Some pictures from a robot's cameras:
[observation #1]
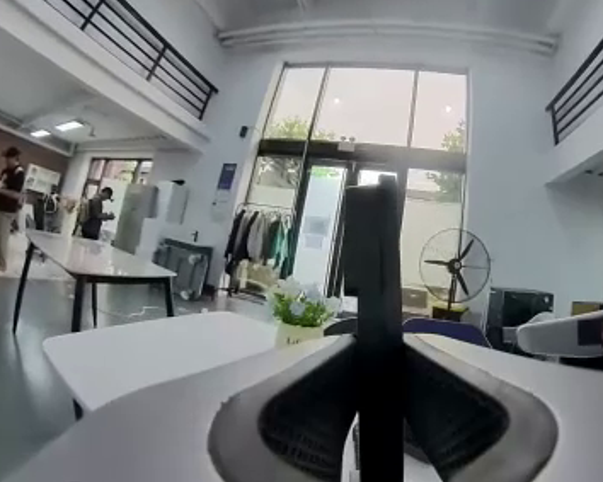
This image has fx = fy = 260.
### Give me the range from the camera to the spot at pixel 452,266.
7.4 feet

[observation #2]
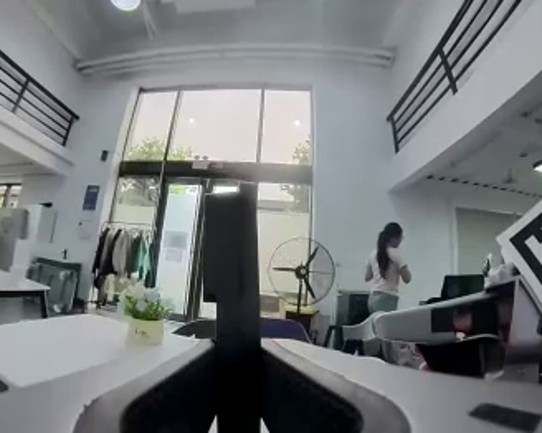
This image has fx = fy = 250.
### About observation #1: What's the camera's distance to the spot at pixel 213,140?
14.6 feet

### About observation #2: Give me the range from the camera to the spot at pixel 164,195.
13.1 feet

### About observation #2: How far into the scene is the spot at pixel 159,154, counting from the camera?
13.6 feet

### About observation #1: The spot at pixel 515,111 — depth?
8.8 feet

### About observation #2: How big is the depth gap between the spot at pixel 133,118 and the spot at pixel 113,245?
3.3 feet

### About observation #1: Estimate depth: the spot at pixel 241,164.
13.6 feet

